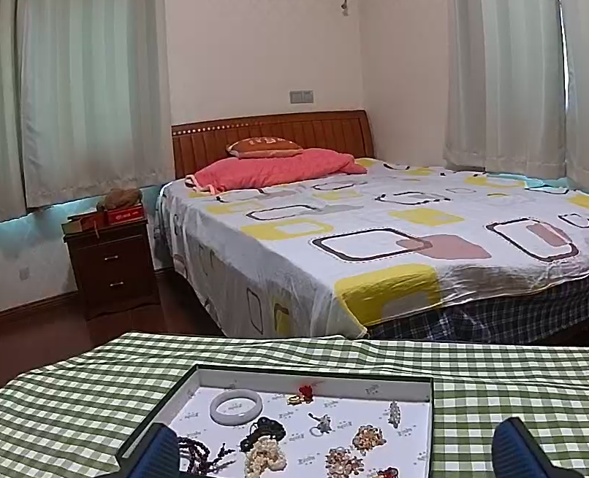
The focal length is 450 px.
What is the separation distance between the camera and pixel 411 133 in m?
2.713

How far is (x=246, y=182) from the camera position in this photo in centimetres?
228.9

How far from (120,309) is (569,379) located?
87.91 inches

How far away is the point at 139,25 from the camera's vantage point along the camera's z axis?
230.9 centimetres

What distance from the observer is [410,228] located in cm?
113.9

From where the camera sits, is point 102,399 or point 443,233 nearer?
point 102,399

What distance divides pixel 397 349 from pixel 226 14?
261.8 centimetres

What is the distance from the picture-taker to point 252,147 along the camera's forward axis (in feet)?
8.119

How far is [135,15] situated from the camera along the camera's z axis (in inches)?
90.15

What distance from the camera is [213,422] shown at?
52.2cm

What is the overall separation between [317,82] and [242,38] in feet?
1.995

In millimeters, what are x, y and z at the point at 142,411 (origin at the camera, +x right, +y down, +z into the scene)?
(-214, 229, 559)

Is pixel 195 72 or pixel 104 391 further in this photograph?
pixel 195 72

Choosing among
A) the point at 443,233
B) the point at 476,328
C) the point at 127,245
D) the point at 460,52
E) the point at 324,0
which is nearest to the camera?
the point at 476,328

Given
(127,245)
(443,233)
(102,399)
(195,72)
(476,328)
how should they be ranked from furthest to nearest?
(195,72), (127,245), (443,233), (476,328), (102,399)

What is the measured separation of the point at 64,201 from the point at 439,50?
227.8 cm

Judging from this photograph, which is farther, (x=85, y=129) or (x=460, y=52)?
(x=85, y=129)

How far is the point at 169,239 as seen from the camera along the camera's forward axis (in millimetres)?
2299

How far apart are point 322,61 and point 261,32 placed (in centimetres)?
48.0

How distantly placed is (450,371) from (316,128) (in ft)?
8.325

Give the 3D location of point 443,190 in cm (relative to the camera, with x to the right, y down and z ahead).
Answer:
(60.0, -20.8, 175.1)

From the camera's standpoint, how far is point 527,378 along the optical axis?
56.7 centimetres

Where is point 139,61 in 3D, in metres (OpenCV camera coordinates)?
(-0.905, -1.055, 2.362)
